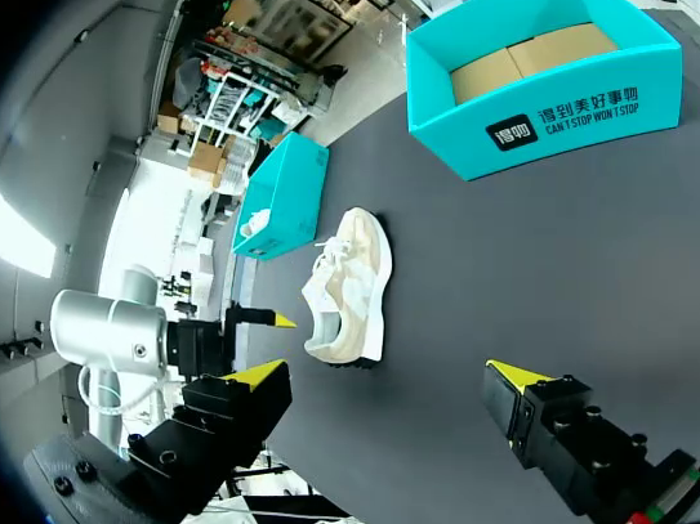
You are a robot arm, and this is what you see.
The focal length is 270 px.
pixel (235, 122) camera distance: 358 cm
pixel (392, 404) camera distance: 40 cm
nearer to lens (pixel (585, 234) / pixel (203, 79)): pixel (585, 234)
